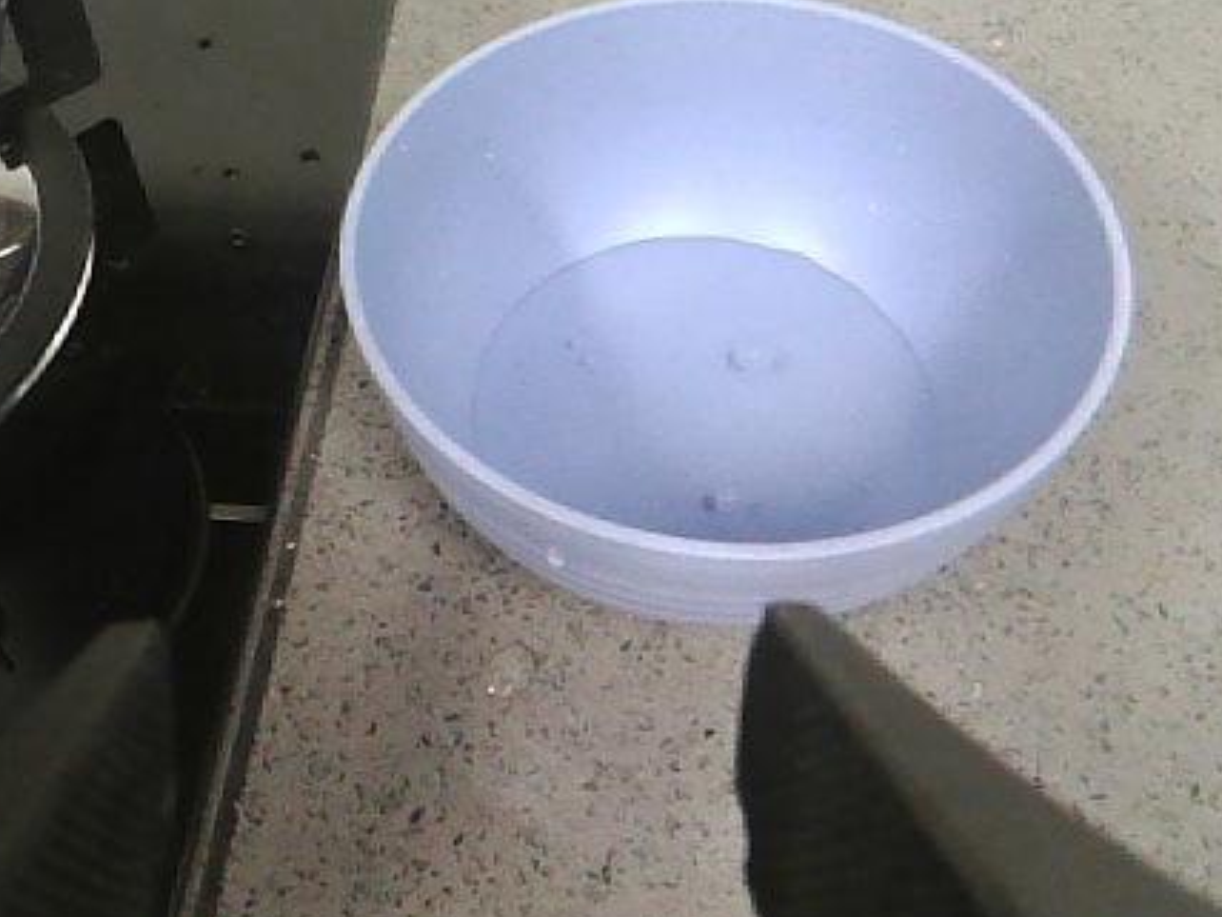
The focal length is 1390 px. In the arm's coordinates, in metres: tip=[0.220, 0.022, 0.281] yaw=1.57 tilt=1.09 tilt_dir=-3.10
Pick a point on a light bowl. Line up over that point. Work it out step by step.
Light bowl: pixel (738, 292)
Where the gripper would land: below the picture
Gap right in the picture: about 0.057 m
Gap up in the picture: about 0.179 m
Picture right, in the arm's axes = (cos(yaw), sin(yaw)) = (cos(1.57), sin(1.57)) = (0.001, 1.000)
Picture up, in the arm's axes = (-sin(yaw), cos(yaw)) = (-1.000, 0.001)
Move = gap right * picture right + gap up * picture up = 0.057 * (0.001, 1.000) + 0.179 * (-1.000, 0.001) = (-0.179, 0.057) m
Target = tip + move = (0.220, 0.022) + (-0.179, 0.057) = (0.041, 0.079) m
Distance to move = sqrt((-0.179)^2 + 0.057^2) = 0.188 m
Lined up already (within 0.02 m)? 0.188 >= 0.02, so no
